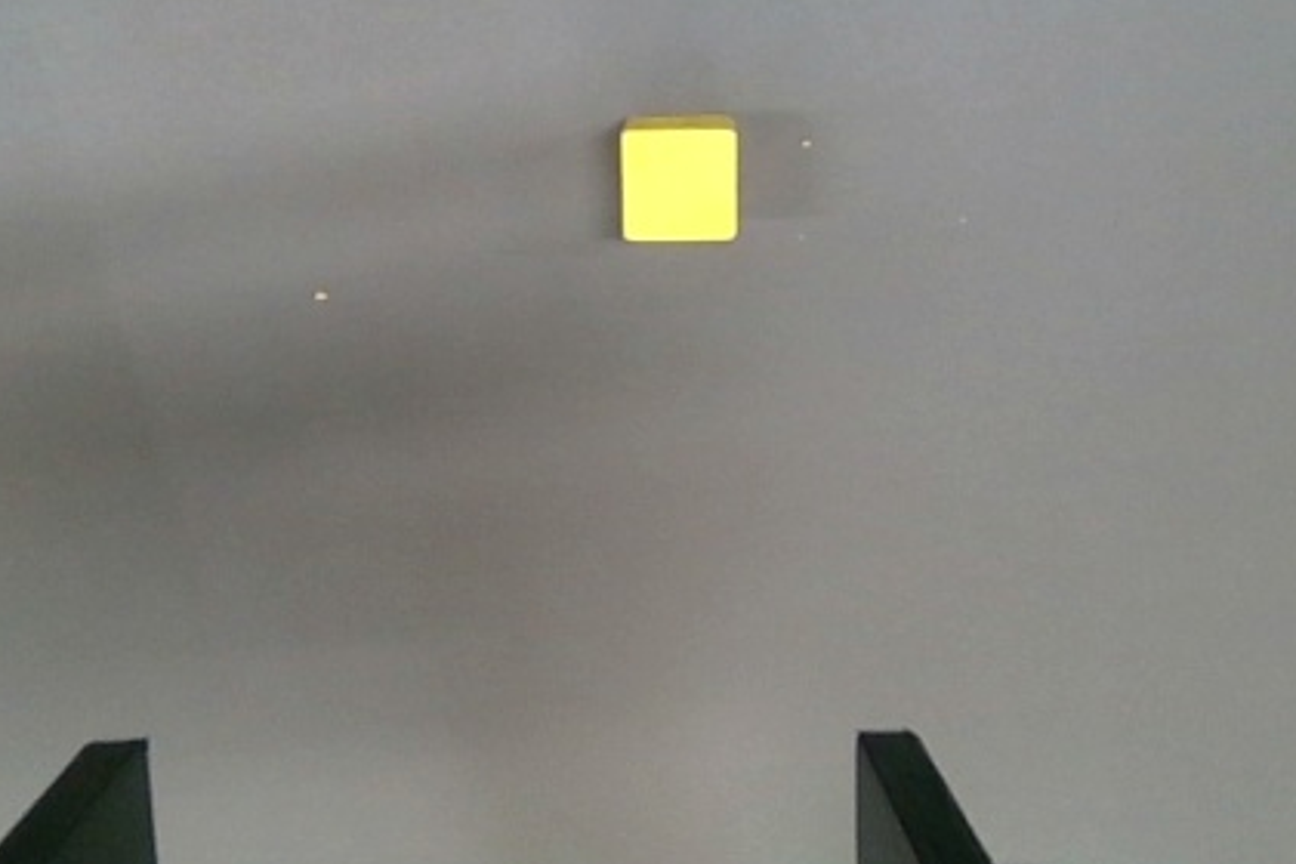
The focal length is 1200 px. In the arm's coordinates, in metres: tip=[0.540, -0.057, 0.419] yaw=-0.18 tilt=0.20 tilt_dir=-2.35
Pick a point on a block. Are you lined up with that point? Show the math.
Block: at (677, 177)
Going straight down, the gripper lands at: (648, 220)
Offset right in the image: about 0.012 m
Offset up in the image: about 0.019 m
Image right, in the arm's axes = (cos(yaw), sin(yaw)) = (cos(-0.18), sin(-0.18)) = (0.984, -0.179)
Image up, in the arm's axes = (-sin(yaw), cos(yaw)) = (0.179, 0.984)
Move = offset right * image right + offset up * image up = 0.012 * (0.984, -0.179) + 0.019 * (0.179, 0.984) = (0.015, 0.017) m
Goal = tip + move = (0.540, -0.057) + (0.015, 0.017) = (0.555, -0.040) m
Length of the move = sqrt(0.015^2 + 0.017^2) = 0.023 m
Lined up (within 0.02 m)? 0.023 >= 0.02, so no
